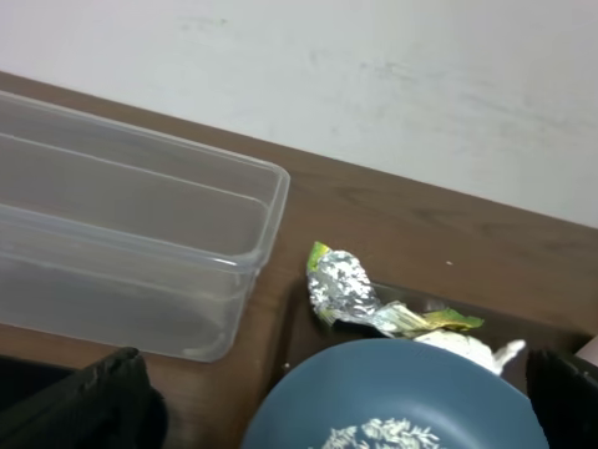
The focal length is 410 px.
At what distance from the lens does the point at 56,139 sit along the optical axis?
1.078 feet

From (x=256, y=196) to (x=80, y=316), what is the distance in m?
0.147

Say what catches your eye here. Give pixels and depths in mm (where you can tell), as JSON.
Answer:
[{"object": "dark-blue bowl", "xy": [395, 400], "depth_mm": 256}, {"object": "clear tub", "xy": [95, 237]}, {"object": "wrapper", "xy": [351, 289], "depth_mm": 330}]

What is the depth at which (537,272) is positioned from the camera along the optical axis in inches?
18.59

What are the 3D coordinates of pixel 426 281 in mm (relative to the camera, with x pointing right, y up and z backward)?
(132, -58, -407)

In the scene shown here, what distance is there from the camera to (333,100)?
0.569 m

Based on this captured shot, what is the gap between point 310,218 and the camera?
1.499 ft

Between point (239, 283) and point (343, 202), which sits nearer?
point (239, 283)

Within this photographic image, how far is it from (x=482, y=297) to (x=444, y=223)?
13.9 cm

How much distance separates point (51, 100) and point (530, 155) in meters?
0.675

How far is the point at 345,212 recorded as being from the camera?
0.485 m

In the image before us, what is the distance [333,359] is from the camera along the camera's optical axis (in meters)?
0.249

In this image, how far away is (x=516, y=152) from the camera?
0.579 metres

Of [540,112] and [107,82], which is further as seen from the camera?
[107,82]

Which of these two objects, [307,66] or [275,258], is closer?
[275,258]

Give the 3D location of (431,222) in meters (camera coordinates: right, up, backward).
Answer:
(0.174, 0.002, -0.517)

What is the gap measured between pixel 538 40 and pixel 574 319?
14.05 inches

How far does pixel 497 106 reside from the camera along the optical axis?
0.548m
